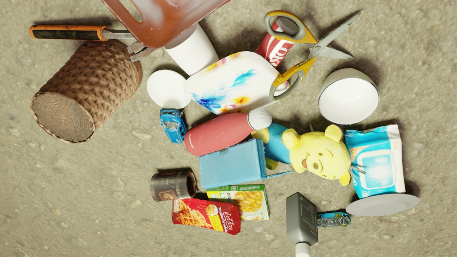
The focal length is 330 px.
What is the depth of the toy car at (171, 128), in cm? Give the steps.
Edge pixels: (170, 108), (177, 143)
True span parallel to the image plane ≈ 8.6 cm
Apparent span = √((177 - 170)² + (143 - 108)²) = 36 px
Distance = focal length · true span / apparent span = 330 · 8.6 / 36 = 78.8 cm
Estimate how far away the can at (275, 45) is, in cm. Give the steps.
Edge pixels: (292, 20), (266, 60)
True span parallel to the image plane ≈ 9.1 cm
Apparent span = √((292 - 266)² + (60 - 20)²) = 48 px
Distance = focal length · true span / apparent span = 330 · 9.1 / 48 = 62.6 cm
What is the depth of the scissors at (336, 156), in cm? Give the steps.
Edge pixels: (302, 169), (362, 169)
True span parallel to the image plane ≈ 14.0 cm
Apparent span = 362 - 302 = 60 px
Distance = focal length · true span / apparent span = 330 · 14.0 / 60 = 77.0 cm
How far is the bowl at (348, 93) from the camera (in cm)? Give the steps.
Edge pixels: (318, 96), (379, 96)
True span parallel to the image plane ≈ 12.4 cm
Apparent span = 379 - 318 = 61 px
Distance = focal length · true span / apparent span = 330 · 12.4 / 61 = 67.1 cm
